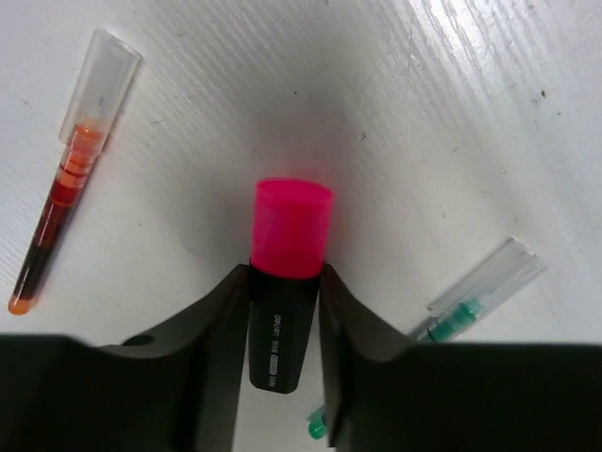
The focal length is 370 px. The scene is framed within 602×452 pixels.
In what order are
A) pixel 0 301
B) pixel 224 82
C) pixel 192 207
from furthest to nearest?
pixel 0 301, pixel 192 207, pixel 224 82

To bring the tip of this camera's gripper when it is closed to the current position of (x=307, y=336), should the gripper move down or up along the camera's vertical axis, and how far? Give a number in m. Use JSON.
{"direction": "down", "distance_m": 0.027}

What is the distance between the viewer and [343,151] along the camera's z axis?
12.3 cm

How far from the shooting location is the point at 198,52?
0.371 feet

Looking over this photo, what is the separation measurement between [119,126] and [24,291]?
0.097 m

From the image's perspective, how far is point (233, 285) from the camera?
0.119m

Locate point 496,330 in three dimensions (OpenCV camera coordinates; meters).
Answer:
(0.082, 0.041, 0.153)

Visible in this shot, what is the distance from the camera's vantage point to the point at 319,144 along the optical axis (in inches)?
4.84

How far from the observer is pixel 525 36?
10.1 centimetres

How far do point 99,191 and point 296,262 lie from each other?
0.083m

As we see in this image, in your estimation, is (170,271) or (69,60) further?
(170,271)

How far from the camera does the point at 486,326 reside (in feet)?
0.500

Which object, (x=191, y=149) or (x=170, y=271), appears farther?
(x=170, y=271)

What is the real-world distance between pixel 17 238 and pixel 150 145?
3.31 inches

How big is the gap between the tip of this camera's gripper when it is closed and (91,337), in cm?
11.5

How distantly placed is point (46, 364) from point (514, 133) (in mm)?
128

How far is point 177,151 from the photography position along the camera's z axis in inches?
5.13

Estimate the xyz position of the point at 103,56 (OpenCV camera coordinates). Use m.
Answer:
(-0.063, -0.056, 0.116)

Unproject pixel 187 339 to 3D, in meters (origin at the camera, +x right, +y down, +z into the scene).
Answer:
(-0.023, 0.022, 0.075)

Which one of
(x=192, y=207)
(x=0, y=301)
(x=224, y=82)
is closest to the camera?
(x=224, y=82)

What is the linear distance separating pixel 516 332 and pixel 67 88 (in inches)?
7.65

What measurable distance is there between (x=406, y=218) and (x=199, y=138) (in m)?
0.078

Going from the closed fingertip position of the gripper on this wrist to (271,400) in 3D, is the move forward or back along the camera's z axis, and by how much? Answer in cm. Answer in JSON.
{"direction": "forward", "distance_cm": 4.5}

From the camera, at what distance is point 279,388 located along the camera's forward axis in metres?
0.159

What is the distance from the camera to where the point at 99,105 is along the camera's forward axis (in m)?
0.121

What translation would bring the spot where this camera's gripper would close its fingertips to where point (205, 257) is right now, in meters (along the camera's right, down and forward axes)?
(-0.033, -0.006, 0.003)
